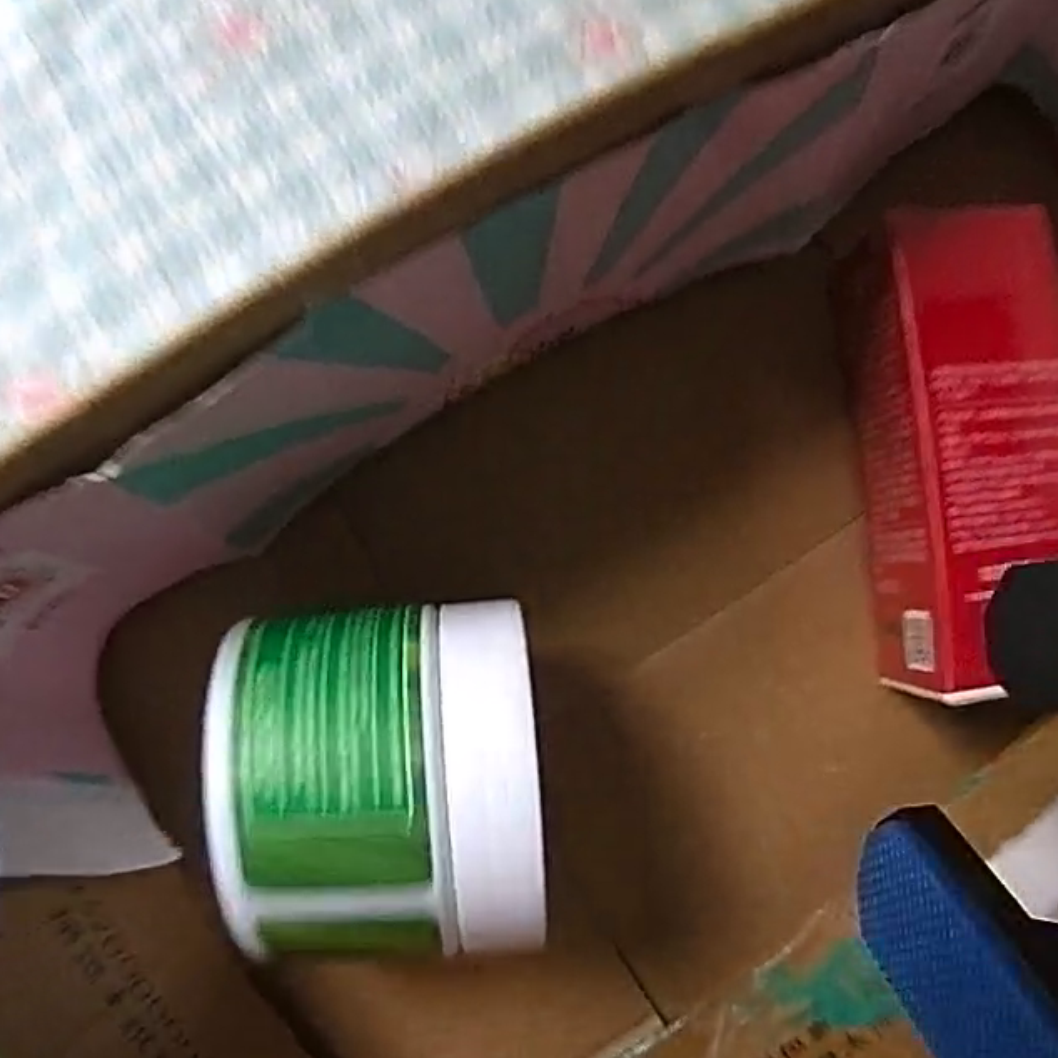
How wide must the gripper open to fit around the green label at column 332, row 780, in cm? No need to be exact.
about 3 centimetres

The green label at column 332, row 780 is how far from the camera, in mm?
about 164 millimetres

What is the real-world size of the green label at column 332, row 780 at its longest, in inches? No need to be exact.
about 2 inches

